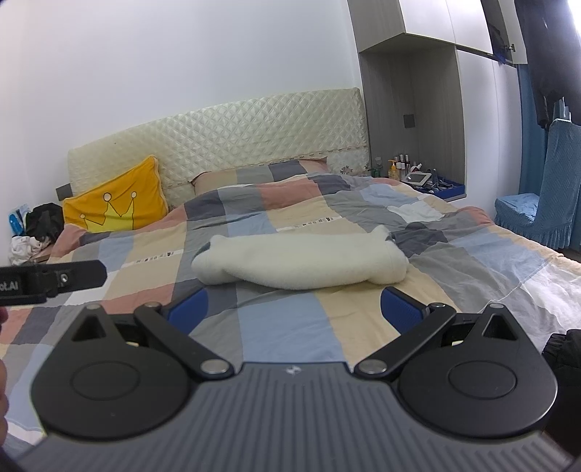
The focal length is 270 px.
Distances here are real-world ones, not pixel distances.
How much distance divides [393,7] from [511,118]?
3.425 feet

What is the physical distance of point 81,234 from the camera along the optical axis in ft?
3.135

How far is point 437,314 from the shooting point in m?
0.075

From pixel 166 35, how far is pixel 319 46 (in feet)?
3.001

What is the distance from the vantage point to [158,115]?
1.274 metres

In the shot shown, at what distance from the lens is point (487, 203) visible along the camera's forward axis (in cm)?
133.5

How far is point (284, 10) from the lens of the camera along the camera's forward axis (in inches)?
48.43

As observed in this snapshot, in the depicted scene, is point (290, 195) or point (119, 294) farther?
point (290, 195)

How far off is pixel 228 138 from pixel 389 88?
1.010 metres

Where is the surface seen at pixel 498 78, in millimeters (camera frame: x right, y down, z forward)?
(1252, -900, 1118)

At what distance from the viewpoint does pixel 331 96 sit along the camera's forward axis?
1.381 meters

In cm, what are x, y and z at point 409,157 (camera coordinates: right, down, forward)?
(74.0, -43.7, 160.6)

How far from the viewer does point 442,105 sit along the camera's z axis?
1.261 meters

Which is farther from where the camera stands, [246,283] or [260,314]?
[246,283]

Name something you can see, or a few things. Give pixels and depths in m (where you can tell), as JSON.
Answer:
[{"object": "blue-covered chair", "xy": [541, 203]}, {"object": "quilt", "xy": [290, 327], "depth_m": 0.453}]

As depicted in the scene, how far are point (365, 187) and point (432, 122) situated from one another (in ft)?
2.433

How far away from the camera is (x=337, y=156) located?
57.39 inches
